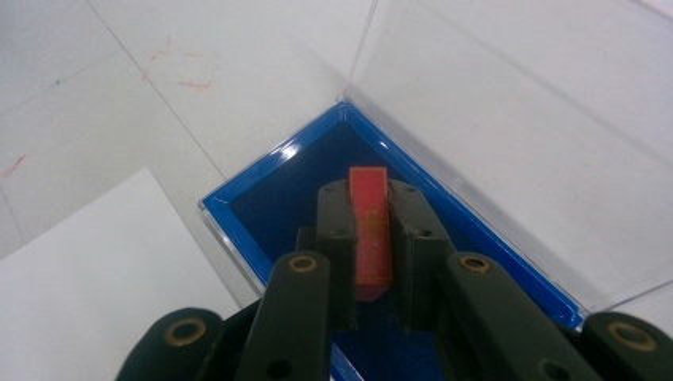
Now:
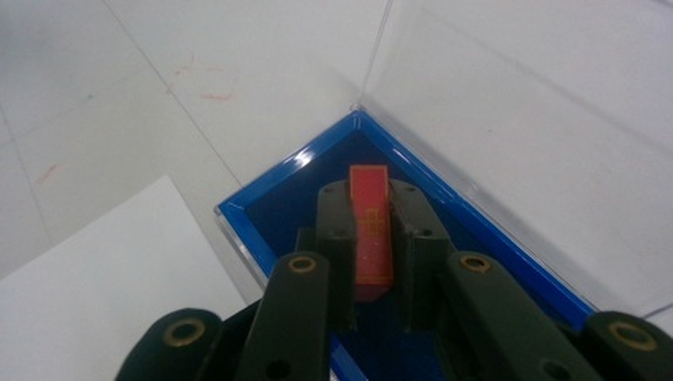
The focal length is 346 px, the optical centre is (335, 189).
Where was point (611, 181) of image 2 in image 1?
[588, 173]
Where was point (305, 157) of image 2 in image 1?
[291, 150]
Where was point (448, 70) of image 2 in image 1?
[433, 60]
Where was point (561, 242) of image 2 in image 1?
[540, 232]
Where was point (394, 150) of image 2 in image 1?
[380, 142]
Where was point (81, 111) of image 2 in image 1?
[49, 98]
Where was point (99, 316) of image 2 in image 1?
[80, 315]
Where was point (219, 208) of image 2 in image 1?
[204, 203]
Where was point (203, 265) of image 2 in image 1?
[188, 261]
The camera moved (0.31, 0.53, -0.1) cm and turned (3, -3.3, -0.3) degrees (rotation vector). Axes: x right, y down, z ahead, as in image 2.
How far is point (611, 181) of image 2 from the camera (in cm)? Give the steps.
In image 1: (588, 173)
Lens distortion: small
Without the rotation = (588, 173) rotated by (-3, 3.3, 0.3) degrees = (620, 192)
Parallax in y = 192 − 181 = 11 px
Pixels from centre = 192 − 189 = 3 px
Depth = (focal length × move down − pixels from centre × move ahead) ÷ parallax = (346 × 0.53 − 3 × (-0.1)) ÷ 11 = (183.38 − (-0.3)) ÷ 11 = 183.68 ÷ 11 = 16.7 cm
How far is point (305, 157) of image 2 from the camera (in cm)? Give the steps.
In image 1: (291, 150)
Lens distortion: small
Without the rotation = (291, 150) rotated by (-3, 3.3, 0.3) degrees = (311, 168)
Parallax in y = 168 − 157 = 11 px
Pixels from centre = 168 − 189 = -21 px
Depth = (focal length × move down − pixels from centre × move ahead) ÷ parallax = (346 × 0.53 − (-21) × (-0.1)) ÷ 11 = (183.38 − 2.1) ÷ 11 = 181.28 ÷ 11 = 16.5 cm
